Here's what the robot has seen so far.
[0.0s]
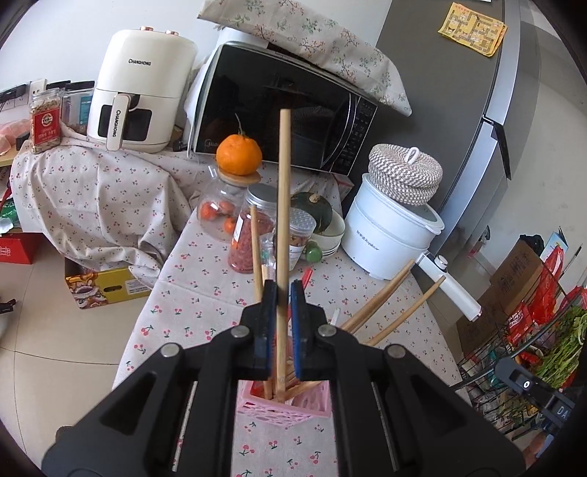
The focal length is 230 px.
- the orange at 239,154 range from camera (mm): 359
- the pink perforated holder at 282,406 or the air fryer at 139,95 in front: pink perforated holder
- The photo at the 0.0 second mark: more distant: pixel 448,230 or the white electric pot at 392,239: pixel 448,230
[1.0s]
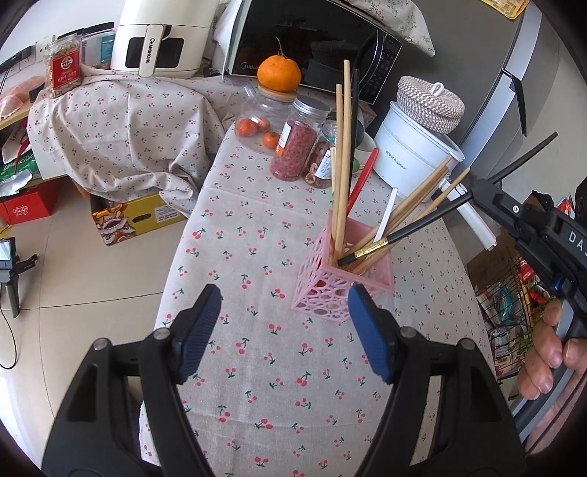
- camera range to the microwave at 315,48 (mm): 399
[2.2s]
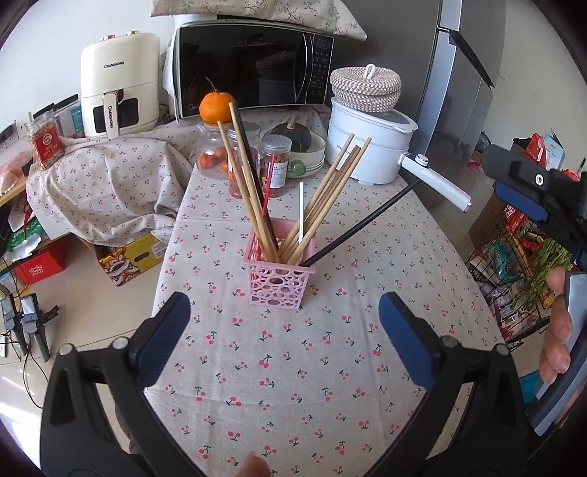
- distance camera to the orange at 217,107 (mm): 395
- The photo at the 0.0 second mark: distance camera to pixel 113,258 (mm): 456
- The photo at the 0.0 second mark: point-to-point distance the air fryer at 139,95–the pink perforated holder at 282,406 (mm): 556
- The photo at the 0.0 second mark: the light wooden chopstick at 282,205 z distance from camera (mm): 137
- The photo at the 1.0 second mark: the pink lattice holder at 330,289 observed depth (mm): 209
